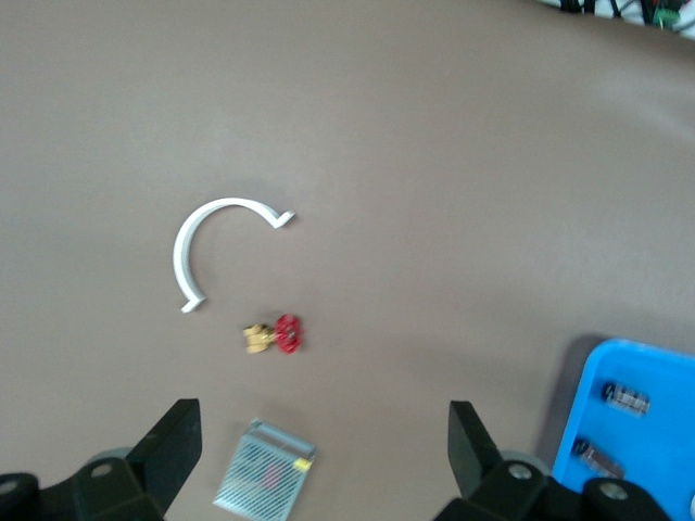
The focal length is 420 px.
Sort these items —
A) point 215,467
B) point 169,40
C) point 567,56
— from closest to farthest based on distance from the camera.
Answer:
1. point 567,56
2. point 169,40
3. point 215,467

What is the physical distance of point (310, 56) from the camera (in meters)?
0.553

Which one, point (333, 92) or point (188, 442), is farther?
point (333, 92)

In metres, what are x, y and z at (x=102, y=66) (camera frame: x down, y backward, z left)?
(-0.274, -0.576, 0.343)

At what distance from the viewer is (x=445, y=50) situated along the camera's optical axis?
0.540 m

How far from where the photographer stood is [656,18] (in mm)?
518

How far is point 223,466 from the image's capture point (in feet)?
2.010

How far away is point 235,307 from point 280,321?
0.274 feet

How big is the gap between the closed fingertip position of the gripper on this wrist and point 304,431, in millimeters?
471

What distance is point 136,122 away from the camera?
57.9 centimetres

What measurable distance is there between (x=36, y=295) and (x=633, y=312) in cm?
83.7

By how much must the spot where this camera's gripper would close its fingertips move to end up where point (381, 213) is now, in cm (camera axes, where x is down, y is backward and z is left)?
(-13.2, -39.9, -5.1)

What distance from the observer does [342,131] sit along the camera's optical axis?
558 millimetres

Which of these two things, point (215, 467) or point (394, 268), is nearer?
point (394, 268)

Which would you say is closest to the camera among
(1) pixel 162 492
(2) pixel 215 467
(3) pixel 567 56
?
(1) pixel 162 492

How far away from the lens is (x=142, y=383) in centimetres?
61.2

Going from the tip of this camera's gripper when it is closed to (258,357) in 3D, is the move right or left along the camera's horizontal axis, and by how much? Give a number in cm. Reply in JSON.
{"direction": "left", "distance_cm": 12.0}

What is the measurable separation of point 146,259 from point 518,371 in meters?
0.540

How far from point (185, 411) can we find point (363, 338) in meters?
0.451

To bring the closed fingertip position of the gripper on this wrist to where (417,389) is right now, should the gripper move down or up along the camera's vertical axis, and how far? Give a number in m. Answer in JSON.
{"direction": "down", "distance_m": 0.109}

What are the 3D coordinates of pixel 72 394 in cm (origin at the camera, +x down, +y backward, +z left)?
(19.3, -62.1, 41.5)

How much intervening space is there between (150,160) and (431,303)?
435mm

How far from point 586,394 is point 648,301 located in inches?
5.88

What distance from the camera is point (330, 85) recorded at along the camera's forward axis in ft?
1.819

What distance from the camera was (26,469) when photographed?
0.636 meters

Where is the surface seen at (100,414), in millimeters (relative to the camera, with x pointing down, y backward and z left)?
(222, -621, 373)

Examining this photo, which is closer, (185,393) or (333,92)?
(333,92)
